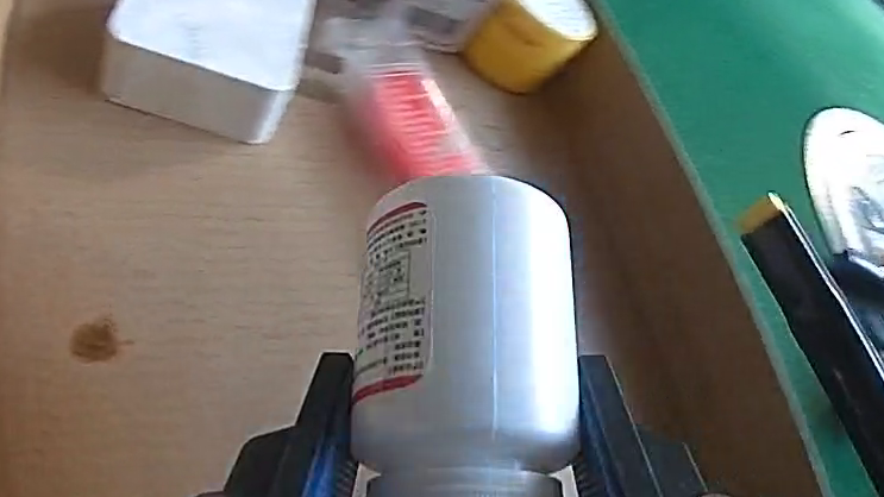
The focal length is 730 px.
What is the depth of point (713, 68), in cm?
37.6
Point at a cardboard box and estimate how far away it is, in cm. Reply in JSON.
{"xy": [187, 329], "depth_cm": 15.1}
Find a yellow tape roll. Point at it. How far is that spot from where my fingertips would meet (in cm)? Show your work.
Where the fingertips would meet: at (462, 371), depth ≈ 13.1 cm
Yellow tape roll: at (532, 26), depth ≈ 24.7 cm
Ahead = object depth - fingertip depth = 24.7 - 13.1 = 11.6 cm
Right of the fingertips ≈ 2.4 cm
Down from the fingertips ≈ -8.8 cm
Total distance = √(ahead² + right² + down²) = √(11.6² + 2.4² + (-8.8)²) = 14.8 cm
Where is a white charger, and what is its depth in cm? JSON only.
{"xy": [211, 38], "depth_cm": 17.4}
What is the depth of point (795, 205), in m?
0.338
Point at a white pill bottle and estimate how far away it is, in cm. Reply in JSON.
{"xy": [472, 318], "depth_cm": 10.0}
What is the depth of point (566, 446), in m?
0.095
